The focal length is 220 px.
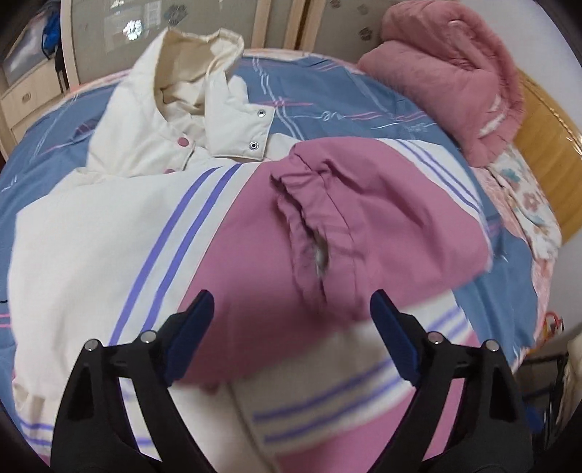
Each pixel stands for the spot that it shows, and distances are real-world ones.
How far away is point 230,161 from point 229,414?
0.24 m

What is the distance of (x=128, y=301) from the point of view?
0.390ft

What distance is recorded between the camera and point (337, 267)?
0.13 m

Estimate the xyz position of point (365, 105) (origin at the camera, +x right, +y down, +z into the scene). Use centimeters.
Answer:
(18.2, -31.4, 47.1)

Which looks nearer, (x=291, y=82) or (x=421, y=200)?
(x=421, y=200)

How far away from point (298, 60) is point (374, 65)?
29.4 cm

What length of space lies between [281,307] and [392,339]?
7.4 centimetres

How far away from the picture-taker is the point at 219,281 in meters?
0.14

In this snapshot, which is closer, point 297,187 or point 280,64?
point 297,187

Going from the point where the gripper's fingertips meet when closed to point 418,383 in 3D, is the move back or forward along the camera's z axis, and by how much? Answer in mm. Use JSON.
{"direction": "back", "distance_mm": 75}

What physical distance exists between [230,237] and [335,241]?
0.07 metres

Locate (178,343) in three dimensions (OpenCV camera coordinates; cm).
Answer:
(-4.4, 4.3, 7.1)

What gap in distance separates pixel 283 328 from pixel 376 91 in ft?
2.27

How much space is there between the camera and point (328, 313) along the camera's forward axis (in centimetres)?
13.8

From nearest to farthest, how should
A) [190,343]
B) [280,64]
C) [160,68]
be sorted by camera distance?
1. [190,343]
2. [160,68]
3. [280,64]

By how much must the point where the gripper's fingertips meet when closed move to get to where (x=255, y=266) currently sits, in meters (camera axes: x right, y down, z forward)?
(-0.023, -0.012, 0.011)

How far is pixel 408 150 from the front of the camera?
0.661 ft

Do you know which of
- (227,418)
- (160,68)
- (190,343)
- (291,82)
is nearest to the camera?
(190,343)

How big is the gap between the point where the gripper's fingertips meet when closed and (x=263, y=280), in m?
0.02

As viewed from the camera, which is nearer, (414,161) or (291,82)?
(414,161)

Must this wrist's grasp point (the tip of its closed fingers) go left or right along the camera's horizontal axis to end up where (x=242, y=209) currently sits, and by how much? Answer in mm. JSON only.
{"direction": "left", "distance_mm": 37}

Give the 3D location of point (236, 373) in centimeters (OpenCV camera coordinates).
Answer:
(-3.8, 9.9, 13.1)

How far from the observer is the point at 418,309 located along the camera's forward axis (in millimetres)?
181

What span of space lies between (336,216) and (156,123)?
23.2 cm

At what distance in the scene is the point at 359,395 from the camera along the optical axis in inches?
5.17

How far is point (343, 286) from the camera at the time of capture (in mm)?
131

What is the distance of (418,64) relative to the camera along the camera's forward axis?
468 millimetres
